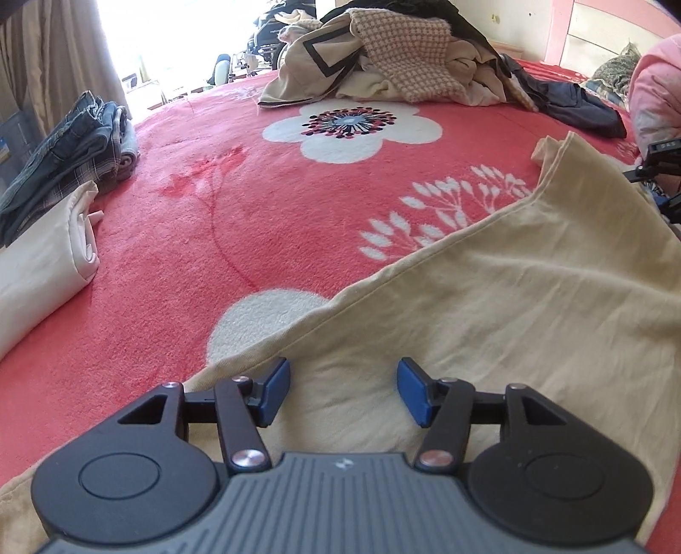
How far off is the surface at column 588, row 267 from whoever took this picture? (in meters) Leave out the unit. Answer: 0.187
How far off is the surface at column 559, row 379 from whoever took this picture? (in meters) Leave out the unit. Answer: 0.139
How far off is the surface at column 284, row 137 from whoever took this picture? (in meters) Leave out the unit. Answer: 0.375
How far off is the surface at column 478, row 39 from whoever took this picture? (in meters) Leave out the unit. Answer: 0.391
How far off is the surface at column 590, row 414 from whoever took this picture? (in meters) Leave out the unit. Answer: 0.122
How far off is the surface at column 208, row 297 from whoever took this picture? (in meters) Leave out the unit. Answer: 0.205
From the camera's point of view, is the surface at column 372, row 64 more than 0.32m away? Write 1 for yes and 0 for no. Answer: 1
